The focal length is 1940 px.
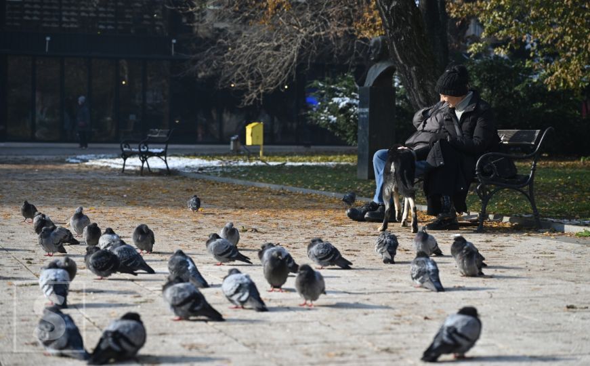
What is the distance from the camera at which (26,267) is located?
17.0 metres

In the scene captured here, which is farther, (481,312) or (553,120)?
(553,120)

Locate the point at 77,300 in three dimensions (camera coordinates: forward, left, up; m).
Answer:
(13.87, 1.55, -0.84)

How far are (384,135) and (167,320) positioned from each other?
28.4 m

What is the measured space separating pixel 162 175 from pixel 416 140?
23597mm

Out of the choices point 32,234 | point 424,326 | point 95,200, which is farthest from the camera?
point 95,200

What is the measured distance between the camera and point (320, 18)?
60.7 meters

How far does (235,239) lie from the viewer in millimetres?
19031

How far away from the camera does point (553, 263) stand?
18.0 metres

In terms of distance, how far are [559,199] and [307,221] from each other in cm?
622

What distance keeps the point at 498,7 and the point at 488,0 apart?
0.50m

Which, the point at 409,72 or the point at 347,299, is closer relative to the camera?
the point at 347,299

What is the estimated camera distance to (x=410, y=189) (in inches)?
868

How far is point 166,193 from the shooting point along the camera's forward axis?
3556cm

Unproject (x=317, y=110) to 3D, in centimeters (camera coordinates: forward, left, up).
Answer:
(6806, -78, 256)

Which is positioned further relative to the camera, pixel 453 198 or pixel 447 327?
pixel 453 198

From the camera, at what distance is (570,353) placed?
1102 cm

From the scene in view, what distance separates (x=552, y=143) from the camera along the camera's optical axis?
57.9 meters

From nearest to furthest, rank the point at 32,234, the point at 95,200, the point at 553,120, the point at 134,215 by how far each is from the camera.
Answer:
the point at 32,234
the point at 134,215
the point at 95,200
the point at 553,120

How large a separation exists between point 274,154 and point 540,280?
5262 centimetres

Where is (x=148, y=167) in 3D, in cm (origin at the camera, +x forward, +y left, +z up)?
(4869, 369, 38)

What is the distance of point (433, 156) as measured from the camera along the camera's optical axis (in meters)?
22.4

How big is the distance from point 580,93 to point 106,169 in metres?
15.3
